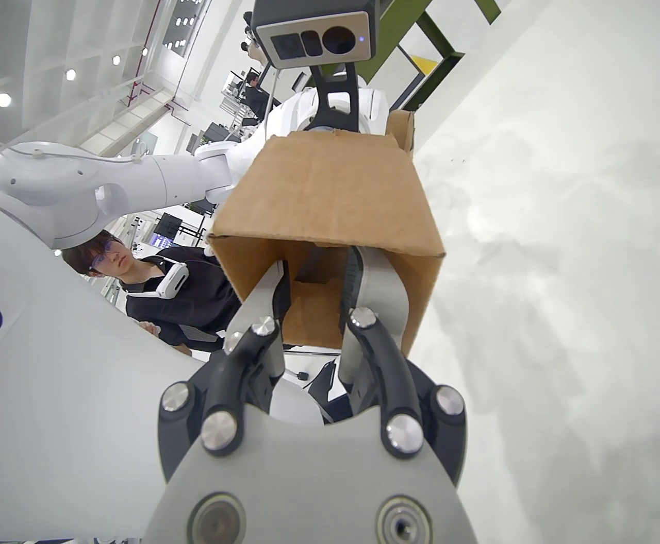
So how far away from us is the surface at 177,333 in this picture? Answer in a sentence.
Along the camera's viewing axis, the surface at 177,333 is 100.8 centimetres out.
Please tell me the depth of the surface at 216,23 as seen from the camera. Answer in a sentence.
The depth at the surface at 216,23 is 463.8 centimetres.
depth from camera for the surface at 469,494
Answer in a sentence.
The distance between the lens and the surface at 469,494 is 24.3 centimetres.
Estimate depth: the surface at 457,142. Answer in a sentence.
The distance between the lens and the surface at 457,142 is 41.2 centimetres.
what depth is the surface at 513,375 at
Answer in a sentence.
Relative to the camera, the surface at 513,375 sits at a depth of 25.0 centimetres.
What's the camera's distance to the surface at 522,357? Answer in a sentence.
The distance between the camera and the surface at 522,357 comes out to 24.8 centimetres.
